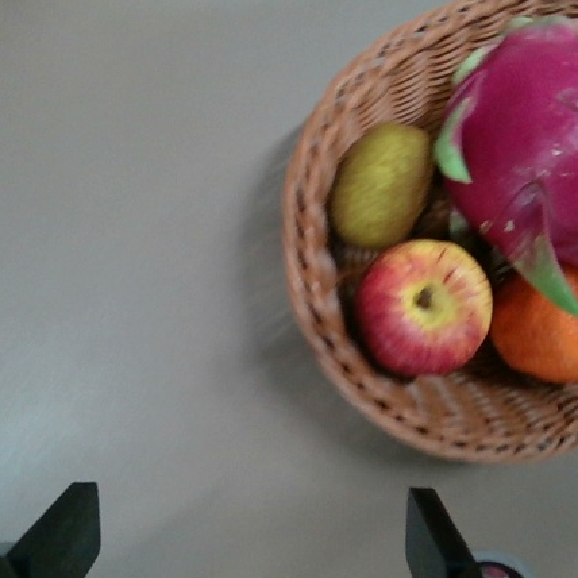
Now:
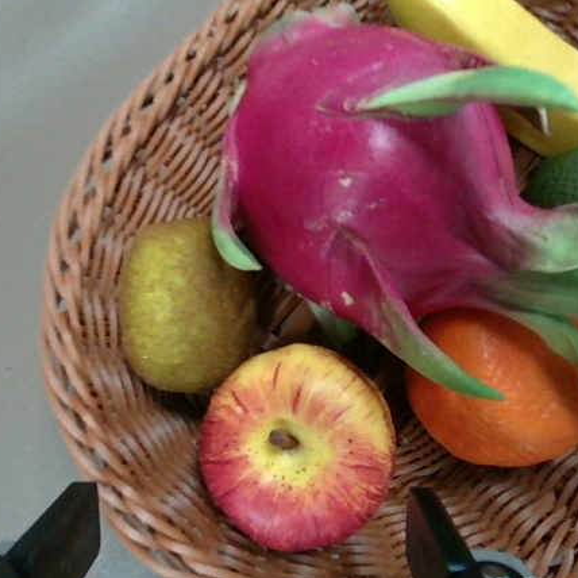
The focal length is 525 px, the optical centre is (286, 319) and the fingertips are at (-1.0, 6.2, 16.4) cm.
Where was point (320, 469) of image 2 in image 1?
[444, 324]
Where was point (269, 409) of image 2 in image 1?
[428, 274]
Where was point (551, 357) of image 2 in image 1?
out of view
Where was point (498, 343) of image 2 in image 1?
out of view
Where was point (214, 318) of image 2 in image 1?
[410, 202]
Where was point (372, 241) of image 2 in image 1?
[550, 196]
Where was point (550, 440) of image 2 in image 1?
out of view
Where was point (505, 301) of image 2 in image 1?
out of view
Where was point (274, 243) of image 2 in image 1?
[479, 171]
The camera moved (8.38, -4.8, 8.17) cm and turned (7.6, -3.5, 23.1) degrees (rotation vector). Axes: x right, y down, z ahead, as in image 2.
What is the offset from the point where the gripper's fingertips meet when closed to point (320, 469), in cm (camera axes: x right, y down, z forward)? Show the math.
Same point in image 1: (444, 324)
Lens distortion: small
Corrected for the turn = (444, 324) rotated by (-7.6, 3.5, -23.1) degrees = (482, 322)
Shift in x = 482 - 320 = 162 px
Pixels from centre = 482 - 286 = 196 px
Depth = (focal length * move right - pixels from centre * move ahead) / shift = (525 * 8.38 - 196 * 8.17) / 162 = (4399.5 - 1601.32) / 162 = 2798.18 / 162 = 17.3 cm
Right of the camera = (x - centre x) * depth / focal length = (320 - 286) * 17.3 / 525 = 1.1 cm
Down from the camera = (y - centre y) * depth / focal length = (469 - 319) * 17.3 / 525 = 4.9 cm
From the fingertips = (right, down, depth) - fingertips = (1.1, 4.9, 17.3) - (-1.0, 6.2, 16.4) = (2.1, -1.3, 0.9) cm
Between the fingers? maybe
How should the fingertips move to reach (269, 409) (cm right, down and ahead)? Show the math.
Same point in image 1: (428, 274)
Lens distortion: small
Corrected for the turn = (428, 274) rotated by (-7.6, 3.5, -23.1) degrees = (445, 283)
Shift in x = 445 - 269 = 176 px
Pixels from centre = 445 - 286 = 159 px
Depth = (focal length * move right - pixels from centre * move ahead) / shift = (525 * 8.38 - 159 * 8.17) / 176 = (4399.5 - 1299.03) / 176 = 3100.47 / 176 = 17.6 cm
Right of the camera = (x - centre x) * depth / focal length = (269 - 286) * 17.6 / 525 = -0.6 cm
Down from the camera = (y - centre y) * depth / focal length = (409 - 319) * 17.6 / 525 = 3.0 cm
From the fingertips = (right, down, depth) - fingertips = (-0.6, 3.0, 17.6) - (-1.0, 6.2, 16.4) = (0.4, -3.2, 1.2) cm
Between the fingers? no
